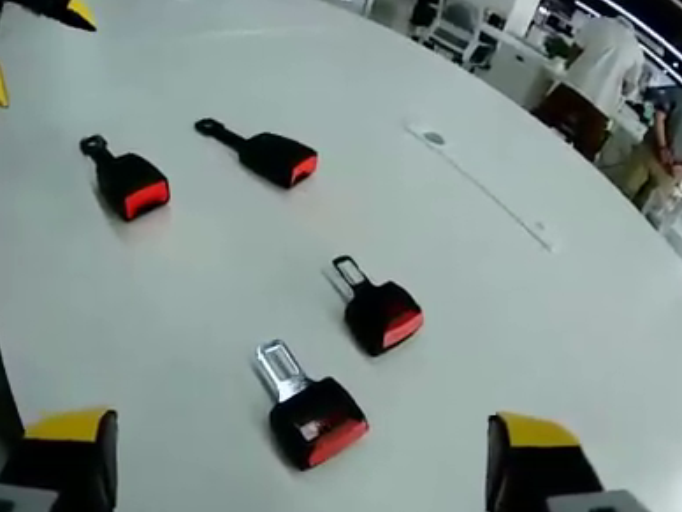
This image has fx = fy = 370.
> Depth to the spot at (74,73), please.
Close to 434 millimetres.
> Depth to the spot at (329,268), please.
Close to 318 millimetres.
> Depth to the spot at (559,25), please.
Close to 3648 millimetres.
